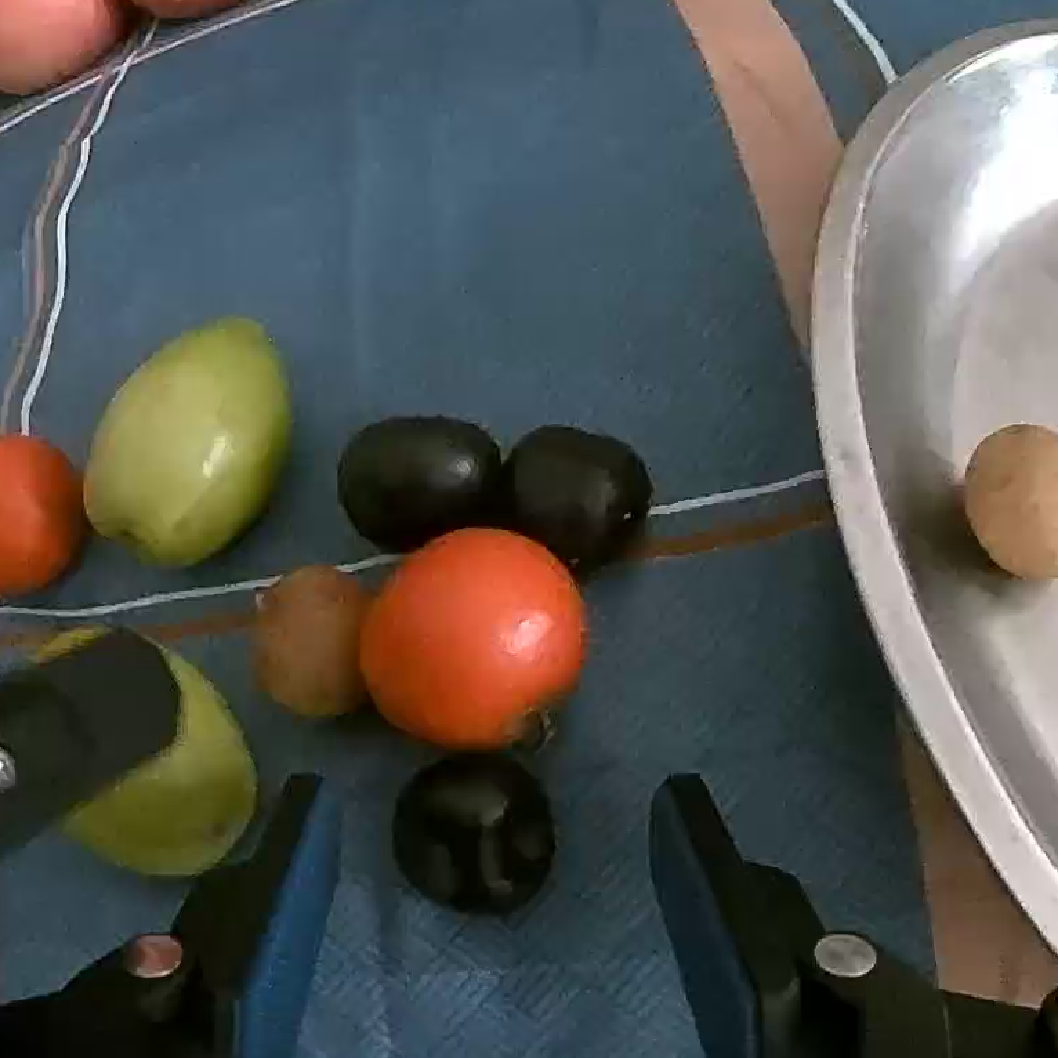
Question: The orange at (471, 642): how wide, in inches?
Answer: around 1.4 in

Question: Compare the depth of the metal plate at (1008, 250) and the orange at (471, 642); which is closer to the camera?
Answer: the orange

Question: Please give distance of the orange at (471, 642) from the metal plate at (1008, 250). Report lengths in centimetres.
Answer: around 14.4 cm

